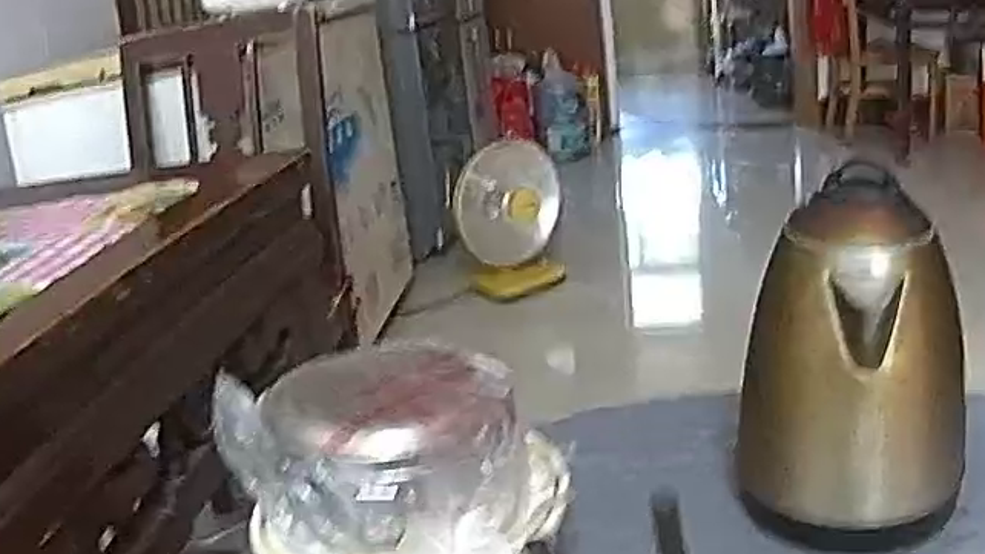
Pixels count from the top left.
To move the brass kettle away from the middle of the image, do I slide it left or right? Return JSON.
Answer:
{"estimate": "right"}
With the gripper at the image centre, which of its sides is more likely to bump the brass kettle, right or left? Return JSON.
Answer:
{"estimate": "right"}
